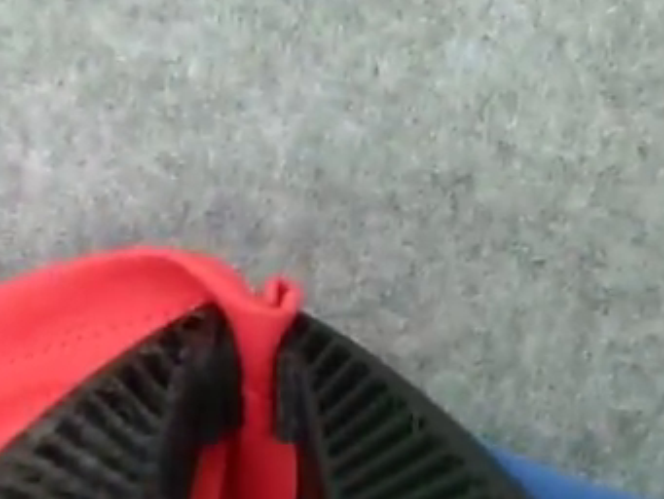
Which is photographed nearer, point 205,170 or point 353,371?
point 353,371

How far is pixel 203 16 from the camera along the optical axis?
143mm

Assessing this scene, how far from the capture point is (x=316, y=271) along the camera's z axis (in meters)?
0.145

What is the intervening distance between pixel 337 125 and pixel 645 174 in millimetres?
52

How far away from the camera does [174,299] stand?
140mm

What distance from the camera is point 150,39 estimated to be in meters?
0.142

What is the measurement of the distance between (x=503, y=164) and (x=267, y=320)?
48mm

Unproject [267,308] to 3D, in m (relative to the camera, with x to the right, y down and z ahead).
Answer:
(-0.010, 0.009, 0.133)

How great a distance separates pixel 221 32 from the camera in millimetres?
144

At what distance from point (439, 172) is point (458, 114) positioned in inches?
0.41

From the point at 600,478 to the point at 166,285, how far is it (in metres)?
0.078

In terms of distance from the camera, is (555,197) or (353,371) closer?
(353,371)

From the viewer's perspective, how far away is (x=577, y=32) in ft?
0.490

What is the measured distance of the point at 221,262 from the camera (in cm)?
14.2

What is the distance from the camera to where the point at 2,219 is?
14.0 centimetres

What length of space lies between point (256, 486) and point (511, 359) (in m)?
0.047

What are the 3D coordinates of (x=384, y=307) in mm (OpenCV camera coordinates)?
(9, 9, 146)

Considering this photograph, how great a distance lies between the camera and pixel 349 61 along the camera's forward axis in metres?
0.145

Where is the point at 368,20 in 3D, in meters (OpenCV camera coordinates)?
(0.006, -0.038, 0.146)
